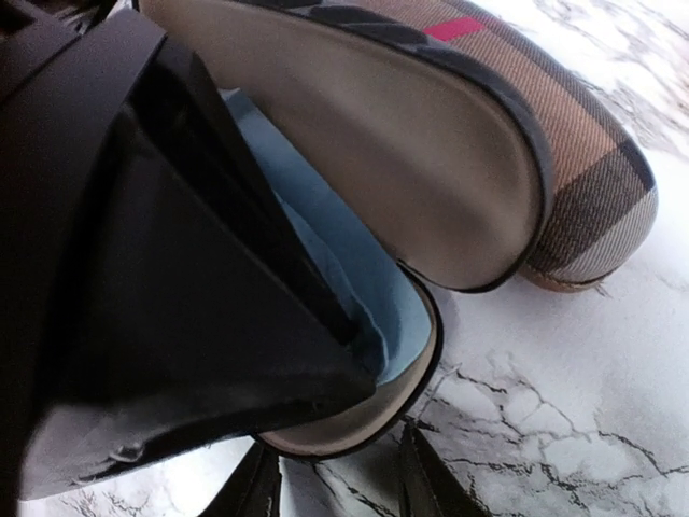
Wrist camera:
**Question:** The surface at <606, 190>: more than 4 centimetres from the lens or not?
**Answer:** Yes

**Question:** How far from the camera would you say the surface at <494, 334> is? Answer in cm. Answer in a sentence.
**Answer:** The camera is 10.5 centimetres from the surface at <494, 334>.

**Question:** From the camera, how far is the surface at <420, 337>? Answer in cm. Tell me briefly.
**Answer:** 9.2 centimetres from the camera.

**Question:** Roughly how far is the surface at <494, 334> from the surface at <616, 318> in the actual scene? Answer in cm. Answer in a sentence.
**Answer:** It comes to 4.7 centimetres.

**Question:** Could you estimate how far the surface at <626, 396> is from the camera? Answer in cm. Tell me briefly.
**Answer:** Close to 8.9 centimetres.

